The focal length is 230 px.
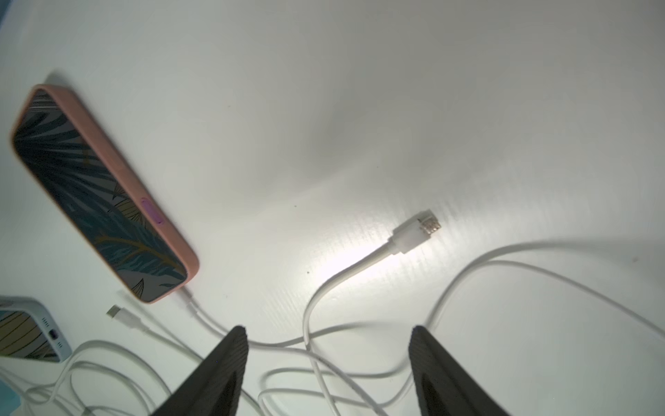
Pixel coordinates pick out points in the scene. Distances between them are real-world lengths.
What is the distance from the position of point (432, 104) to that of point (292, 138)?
0.237 feet

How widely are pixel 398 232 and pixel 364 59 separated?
0.084 metres

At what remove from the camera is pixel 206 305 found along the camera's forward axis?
0.622 ft

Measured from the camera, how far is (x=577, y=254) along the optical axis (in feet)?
0.375

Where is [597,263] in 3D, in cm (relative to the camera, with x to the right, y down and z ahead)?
(13.1, 2.7, 11.3)

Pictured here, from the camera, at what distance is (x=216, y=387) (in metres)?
0.071

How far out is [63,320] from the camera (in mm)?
252

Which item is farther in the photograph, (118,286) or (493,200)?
(118,286)

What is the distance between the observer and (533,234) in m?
0.116

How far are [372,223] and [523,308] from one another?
0.304ft

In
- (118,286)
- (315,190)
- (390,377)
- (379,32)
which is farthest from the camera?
(118,286)

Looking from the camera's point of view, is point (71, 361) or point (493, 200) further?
point (71, 361)

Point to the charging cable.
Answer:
[201, 316]

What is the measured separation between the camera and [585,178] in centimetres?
10.4

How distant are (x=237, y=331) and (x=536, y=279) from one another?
0.148 meters

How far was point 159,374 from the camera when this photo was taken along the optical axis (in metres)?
0.241

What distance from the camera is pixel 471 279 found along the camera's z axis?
13.1 cm

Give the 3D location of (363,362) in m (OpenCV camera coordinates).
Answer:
(0.026, 0.106, 0.168)
